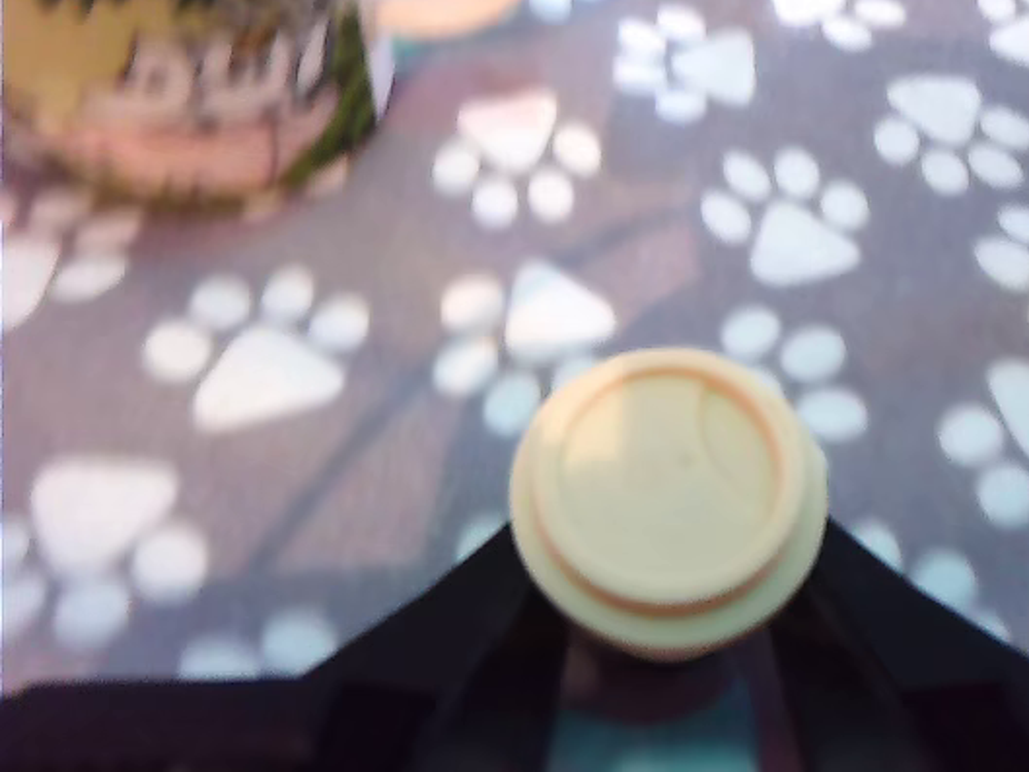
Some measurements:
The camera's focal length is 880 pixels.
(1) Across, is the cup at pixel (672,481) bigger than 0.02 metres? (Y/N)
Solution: Y
